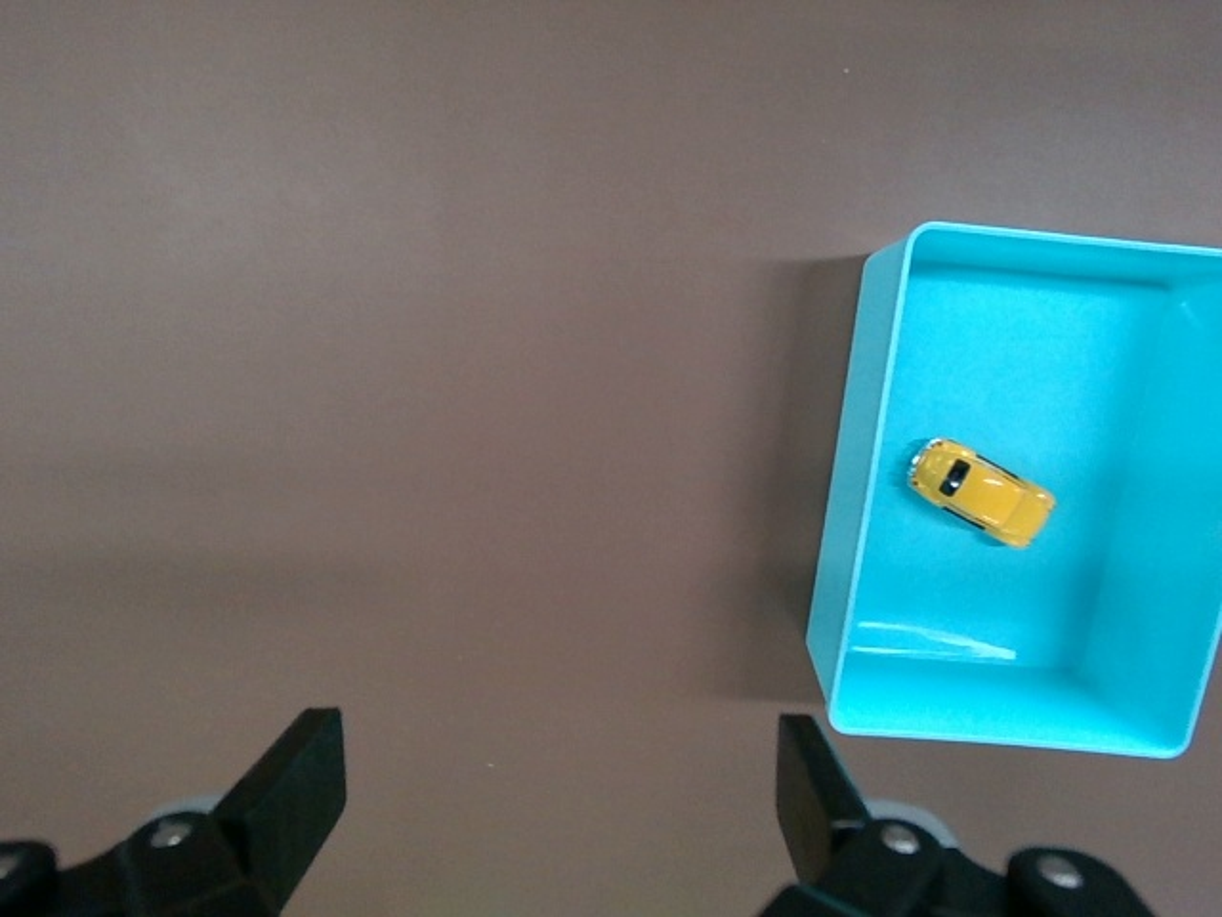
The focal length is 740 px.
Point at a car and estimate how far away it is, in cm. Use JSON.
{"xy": [980, 493], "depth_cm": 51.2}
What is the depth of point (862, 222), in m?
0.511
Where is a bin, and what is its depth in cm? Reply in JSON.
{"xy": [850, 476], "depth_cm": 49.3}
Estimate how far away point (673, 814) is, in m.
0.603
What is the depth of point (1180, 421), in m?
0.498
